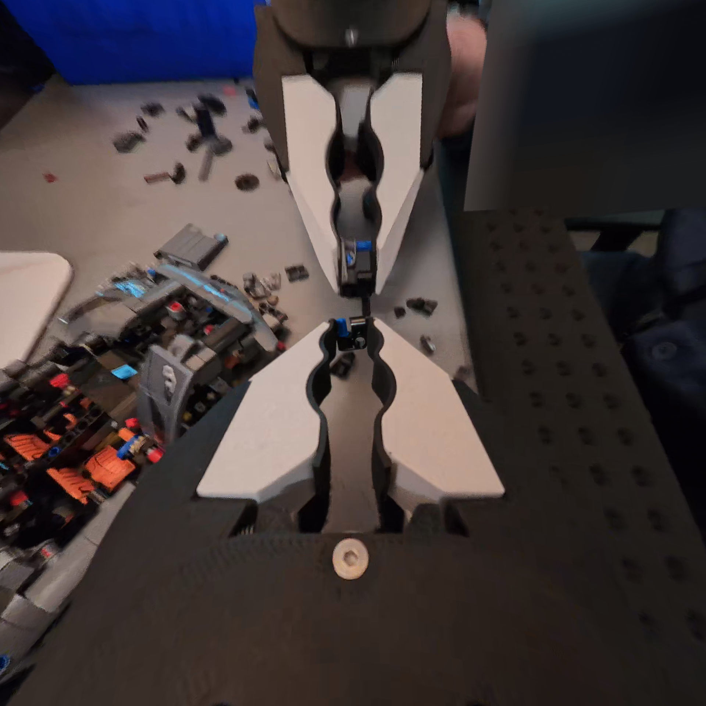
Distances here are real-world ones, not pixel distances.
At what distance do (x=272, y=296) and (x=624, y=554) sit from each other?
264mm

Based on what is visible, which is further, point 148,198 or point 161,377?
point 148,198

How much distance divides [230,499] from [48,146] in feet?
1.607

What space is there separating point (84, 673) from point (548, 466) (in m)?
0.196

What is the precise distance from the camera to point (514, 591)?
1.79 inches

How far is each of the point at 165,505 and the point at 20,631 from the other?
13.0 centimetres

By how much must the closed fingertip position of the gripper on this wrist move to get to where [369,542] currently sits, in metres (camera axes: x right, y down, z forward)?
(0.003, 0.048, -0.101)

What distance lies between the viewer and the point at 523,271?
0.753 feet

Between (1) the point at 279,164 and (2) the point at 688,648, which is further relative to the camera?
(1) the point at 279,164

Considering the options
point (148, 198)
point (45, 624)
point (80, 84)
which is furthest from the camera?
point (80, 84)

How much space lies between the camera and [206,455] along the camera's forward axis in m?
0.071

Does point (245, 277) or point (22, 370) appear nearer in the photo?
point (22, 370)

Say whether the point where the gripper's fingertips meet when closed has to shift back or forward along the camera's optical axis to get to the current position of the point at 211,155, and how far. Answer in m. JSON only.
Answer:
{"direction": "forward", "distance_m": 0.169}

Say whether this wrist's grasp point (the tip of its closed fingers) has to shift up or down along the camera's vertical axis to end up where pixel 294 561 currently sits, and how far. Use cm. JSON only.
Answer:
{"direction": "down", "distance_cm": 5.0}

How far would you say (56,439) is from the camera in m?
0.167

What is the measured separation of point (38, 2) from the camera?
320 mm

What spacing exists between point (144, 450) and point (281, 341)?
0.107 meters

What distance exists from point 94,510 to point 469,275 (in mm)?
276

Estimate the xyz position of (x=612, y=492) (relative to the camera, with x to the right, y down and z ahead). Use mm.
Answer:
(141, 76, 161)

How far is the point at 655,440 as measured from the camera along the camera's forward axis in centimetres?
17.3

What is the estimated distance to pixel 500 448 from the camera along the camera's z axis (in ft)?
0.238

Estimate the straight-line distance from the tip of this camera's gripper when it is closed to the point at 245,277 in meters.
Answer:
0.134

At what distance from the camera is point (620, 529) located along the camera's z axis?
6.05 inches

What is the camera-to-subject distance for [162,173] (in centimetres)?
30.4

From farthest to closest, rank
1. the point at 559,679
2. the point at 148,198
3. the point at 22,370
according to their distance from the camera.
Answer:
the point at 148,198
the point at 22,370
the point at 559,679

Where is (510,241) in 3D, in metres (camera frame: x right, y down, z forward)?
(0.130, -0.092, 0.244)

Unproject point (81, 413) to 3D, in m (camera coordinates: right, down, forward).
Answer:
(-0.162, 0.036, 0.176)
